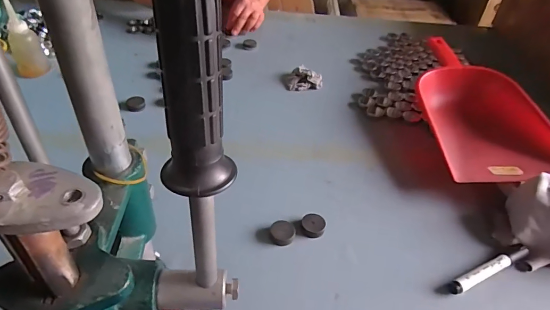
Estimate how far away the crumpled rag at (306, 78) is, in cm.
79.4
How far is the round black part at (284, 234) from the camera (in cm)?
49.7
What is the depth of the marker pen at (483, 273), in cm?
48.0
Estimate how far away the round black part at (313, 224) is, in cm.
51.1
